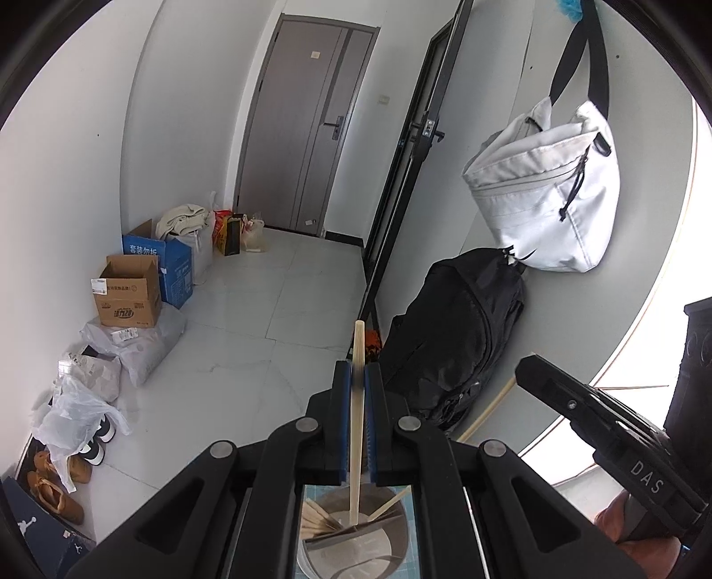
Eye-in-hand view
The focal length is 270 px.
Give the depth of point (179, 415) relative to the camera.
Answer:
0.74 m
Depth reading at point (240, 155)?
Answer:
1.94 m
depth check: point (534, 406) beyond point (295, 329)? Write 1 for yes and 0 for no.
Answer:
0
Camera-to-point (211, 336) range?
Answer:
1.09 m
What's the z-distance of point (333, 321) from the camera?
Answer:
1.44 m
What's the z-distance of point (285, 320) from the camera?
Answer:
1.34 m
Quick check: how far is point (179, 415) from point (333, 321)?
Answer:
0.90 m
